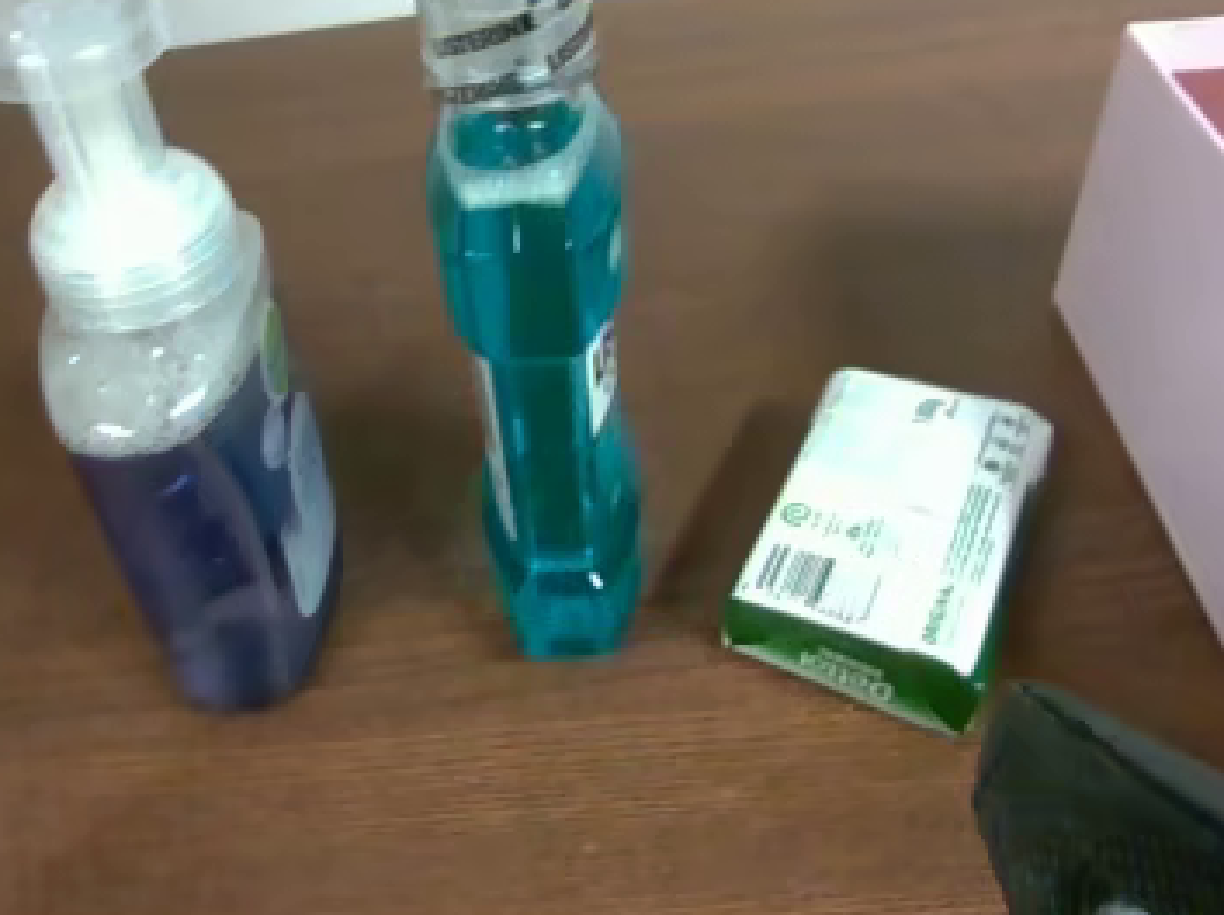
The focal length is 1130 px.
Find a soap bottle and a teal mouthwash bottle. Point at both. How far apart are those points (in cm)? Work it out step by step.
Soap bottle: at (182, 407), depth ≈ 22.0 cm
Teal mouthwash bottle: at (528, 143), depth ≈ 20.0 cm
Gap in the image plane ≈ 8.2 cm
Depth gap = 22.0 - 20.0 = 2.0 cm
Total distance = √(gap in the image plane² + depth gap²) = √(8.2² + 2.0²) = 8.4 cm
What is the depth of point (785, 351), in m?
0.358
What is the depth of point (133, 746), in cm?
27.6
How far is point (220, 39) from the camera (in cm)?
60.6
